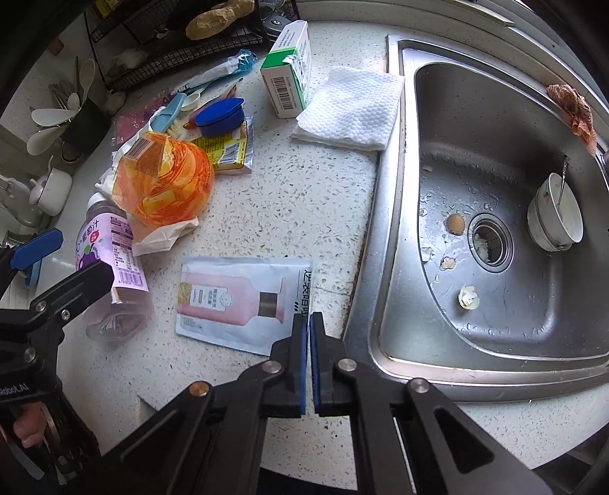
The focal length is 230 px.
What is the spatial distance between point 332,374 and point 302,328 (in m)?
0.03

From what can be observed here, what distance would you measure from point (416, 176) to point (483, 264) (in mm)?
268

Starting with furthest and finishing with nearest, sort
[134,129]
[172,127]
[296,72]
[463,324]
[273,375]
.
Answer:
[463,324] → [134,129] → [172,127] → [296,72] → [273,375]

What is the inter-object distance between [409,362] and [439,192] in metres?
0.32

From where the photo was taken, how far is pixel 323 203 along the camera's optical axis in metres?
0.15

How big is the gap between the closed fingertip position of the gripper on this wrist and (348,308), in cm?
2.5

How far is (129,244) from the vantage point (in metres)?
0.15

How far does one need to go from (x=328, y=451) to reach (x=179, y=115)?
34.7 centimetres

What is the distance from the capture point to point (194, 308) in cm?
15.0

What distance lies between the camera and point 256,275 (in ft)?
0.48

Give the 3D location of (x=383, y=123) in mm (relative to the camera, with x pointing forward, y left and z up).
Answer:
(143, -57, 99)

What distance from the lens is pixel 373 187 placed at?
5.80 inches

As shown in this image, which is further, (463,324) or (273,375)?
(463,324)

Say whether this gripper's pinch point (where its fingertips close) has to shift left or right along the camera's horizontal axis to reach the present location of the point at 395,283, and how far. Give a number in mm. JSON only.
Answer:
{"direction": "right", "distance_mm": 54}

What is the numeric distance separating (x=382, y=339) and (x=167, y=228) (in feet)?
0.52

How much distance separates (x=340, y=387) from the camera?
71 millimetres

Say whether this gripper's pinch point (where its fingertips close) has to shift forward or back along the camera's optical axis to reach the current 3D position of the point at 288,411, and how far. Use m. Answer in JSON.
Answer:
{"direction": "back", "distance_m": 0.065}

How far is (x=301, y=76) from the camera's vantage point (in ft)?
0.49

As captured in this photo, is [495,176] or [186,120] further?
[495,176]

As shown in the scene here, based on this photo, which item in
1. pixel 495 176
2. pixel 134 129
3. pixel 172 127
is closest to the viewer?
pixel 172 127

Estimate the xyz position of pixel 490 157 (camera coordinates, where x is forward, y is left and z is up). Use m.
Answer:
(0.302, -0.347, 0.192)

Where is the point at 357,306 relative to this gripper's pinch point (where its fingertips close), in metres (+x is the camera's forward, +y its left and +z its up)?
(-0.001, -0.028, 0.010)

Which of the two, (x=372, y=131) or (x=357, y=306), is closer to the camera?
(x=357, y=306)

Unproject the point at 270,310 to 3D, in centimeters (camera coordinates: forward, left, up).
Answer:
(14.0, 2.2, -3.2)

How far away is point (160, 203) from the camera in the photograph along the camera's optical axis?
0.12 meters

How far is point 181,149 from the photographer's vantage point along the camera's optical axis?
12.0 centimetres

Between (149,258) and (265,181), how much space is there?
0.390ft
